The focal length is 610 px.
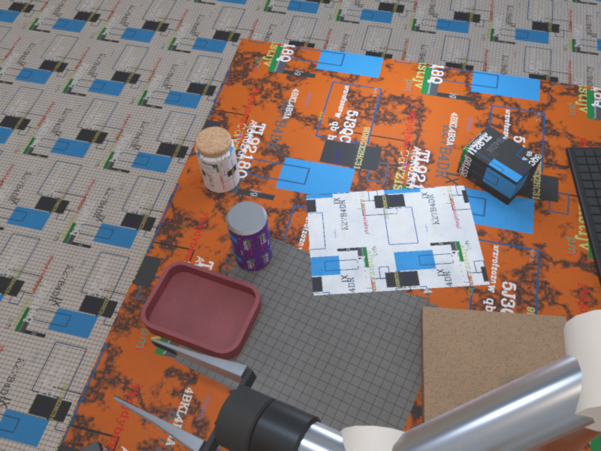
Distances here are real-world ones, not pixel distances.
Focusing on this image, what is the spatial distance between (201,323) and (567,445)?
0.585m

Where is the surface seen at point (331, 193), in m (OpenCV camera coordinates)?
(0.058, -0.060, 1.135)

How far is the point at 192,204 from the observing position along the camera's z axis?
44.64 inches

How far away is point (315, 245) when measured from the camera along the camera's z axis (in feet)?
3.522

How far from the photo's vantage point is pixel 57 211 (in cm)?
203.9

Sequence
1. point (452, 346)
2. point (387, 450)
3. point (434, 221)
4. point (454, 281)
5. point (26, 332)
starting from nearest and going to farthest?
point (387, 450) → point (452, 346) → point (454, 281) → point (434, 221) → point (26, 332)

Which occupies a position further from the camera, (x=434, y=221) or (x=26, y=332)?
(x=26, y=332)

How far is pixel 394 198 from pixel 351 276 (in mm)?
185

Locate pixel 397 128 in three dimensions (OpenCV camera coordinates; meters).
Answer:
(0.196, -0.196, 1.221)

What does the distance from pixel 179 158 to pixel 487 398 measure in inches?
69.95

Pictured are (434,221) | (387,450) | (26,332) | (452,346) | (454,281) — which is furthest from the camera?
(26,332)

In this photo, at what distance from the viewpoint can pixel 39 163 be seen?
2160mm

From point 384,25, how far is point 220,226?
66.99 inches

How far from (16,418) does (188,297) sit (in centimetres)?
95.3

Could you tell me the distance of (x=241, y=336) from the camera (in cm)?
95.2

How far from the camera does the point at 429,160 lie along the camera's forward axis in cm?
117.2

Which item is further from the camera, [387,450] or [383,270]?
[383,270]

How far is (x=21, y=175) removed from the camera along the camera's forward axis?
2.132m

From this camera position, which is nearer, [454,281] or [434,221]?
[454,281]

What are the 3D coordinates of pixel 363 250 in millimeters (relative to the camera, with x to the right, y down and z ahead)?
(111, 44, 1064)

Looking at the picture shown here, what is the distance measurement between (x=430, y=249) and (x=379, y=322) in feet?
0.551

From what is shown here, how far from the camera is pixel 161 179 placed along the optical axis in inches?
82.69

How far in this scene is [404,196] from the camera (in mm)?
1126
